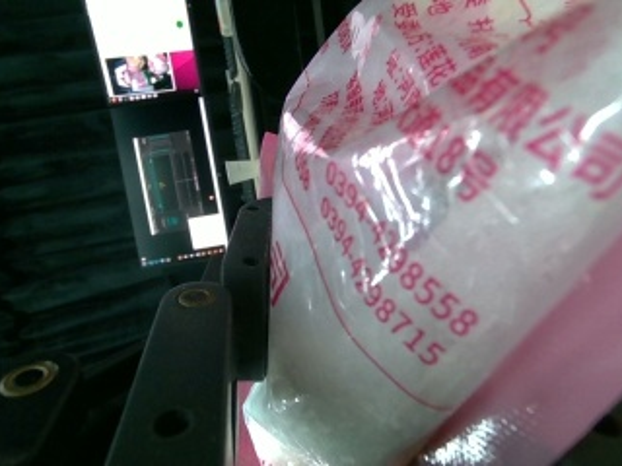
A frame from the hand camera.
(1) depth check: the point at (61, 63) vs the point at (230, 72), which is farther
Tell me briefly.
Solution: I'd go with the point at (61, 63).
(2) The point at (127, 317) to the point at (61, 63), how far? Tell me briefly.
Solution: approx 158 cm
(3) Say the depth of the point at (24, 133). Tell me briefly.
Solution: Approximately 245 cm.
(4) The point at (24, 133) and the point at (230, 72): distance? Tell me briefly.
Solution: ~147 cm
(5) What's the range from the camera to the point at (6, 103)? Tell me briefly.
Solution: The camera is 242 cm from the point at (6, 103).
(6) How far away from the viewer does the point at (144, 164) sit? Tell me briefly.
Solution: Its depth is about 205 cm.
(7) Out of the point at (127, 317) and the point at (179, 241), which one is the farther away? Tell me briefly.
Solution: I'd go with the point at (127, 317).
